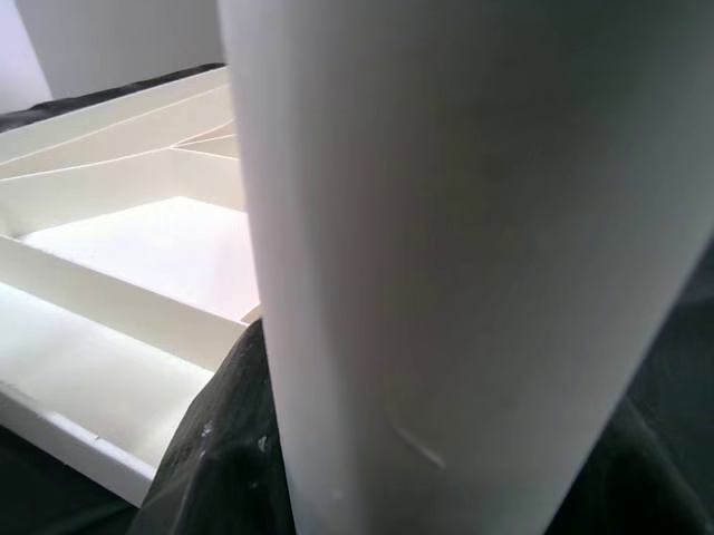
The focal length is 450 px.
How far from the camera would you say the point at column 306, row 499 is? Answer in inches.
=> 2.5 in
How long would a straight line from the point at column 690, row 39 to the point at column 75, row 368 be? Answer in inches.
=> 7.8 in
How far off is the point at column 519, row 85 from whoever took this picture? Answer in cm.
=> 4.0 cm
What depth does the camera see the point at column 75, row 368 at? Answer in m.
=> 0.171 m
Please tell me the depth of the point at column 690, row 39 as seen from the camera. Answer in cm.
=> 4.0 cm
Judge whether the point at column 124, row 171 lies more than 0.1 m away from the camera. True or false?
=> True
